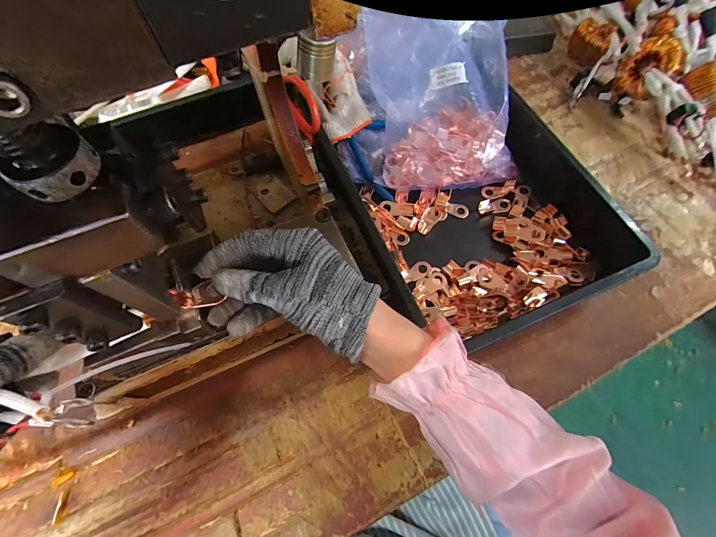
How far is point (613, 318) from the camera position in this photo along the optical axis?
37.1 cm

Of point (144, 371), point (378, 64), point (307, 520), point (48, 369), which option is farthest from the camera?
point (378, 64)

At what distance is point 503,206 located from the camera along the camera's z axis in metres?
0.42

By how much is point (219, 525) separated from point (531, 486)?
0.849 ft

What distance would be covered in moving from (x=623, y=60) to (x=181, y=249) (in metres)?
0.60

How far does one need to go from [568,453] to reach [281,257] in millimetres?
222

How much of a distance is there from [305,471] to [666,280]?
0.44 m

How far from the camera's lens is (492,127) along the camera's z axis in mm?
414

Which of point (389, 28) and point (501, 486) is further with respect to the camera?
point (389, 28)

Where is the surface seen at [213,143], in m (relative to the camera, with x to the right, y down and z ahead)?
(-0.204, -0.176, 0.475)

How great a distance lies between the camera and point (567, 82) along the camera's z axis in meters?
0.51

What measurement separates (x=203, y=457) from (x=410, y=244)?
306 mm

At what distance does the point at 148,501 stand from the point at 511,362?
36.9 cm

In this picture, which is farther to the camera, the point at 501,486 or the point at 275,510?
the point at 275,510

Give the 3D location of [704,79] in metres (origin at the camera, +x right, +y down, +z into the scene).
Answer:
(0.435, -0.237, 0.432)

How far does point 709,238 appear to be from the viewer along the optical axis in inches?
16.21

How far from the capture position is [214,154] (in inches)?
18.55

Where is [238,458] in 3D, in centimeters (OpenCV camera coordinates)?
(-11.3, 17.9, 31.7)

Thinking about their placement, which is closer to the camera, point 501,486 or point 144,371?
point 501,486

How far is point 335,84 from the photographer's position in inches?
15.27

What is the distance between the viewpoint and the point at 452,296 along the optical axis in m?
0.37

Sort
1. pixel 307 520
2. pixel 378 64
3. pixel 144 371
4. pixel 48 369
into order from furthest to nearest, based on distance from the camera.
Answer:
pixel 378 64 > pixel 307 520 > pixel 144 371 > pixel 48 369

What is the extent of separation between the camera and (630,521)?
0.686ft
